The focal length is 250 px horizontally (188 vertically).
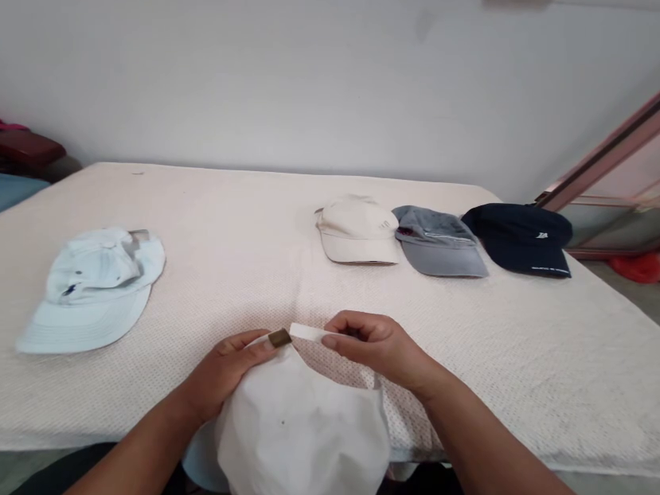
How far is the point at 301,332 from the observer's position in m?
0.253

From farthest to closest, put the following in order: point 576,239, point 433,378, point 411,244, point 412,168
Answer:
point 576,239 → point 412,168 → point 411,244 → point 433,378

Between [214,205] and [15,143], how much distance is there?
0.593 m

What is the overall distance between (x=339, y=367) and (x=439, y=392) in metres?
0.148

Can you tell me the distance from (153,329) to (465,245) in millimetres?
585

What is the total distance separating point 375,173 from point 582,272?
1.931 feet

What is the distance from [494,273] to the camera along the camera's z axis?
1.828ft

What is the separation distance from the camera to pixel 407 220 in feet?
2.073

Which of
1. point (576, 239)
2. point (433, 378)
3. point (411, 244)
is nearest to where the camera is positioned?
point (433, 378)

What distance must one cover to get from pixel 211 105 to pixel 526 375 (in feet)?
3.208

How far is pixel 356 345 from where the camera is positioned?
241mm

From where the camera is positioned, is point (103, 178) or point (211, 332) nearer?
point (211, 332)

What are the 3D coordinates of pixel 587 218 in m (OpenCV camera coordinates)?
(1.059, -0.159, 1.231)

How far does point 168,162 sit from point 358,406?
3.009 feet

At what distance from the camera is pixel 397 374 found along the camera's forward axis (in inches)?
9.12

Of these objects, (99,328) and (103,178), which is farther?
(103,178)

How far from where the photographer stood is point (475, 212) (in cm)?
67.4

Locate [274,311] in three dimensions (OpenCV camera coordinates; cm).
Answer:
(-9.0, 13.6, 39.1)

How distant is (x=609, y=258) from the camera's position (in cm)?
141.2

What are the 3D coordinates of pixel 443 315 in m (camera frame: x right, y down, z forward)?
(0.182, 0.150, 0.447)

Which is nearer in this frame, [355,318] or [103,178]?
[355,318]

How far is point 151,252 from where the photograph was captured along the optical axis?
44.1cm

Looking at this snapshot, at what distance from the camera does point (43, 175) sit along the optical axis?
0.581m
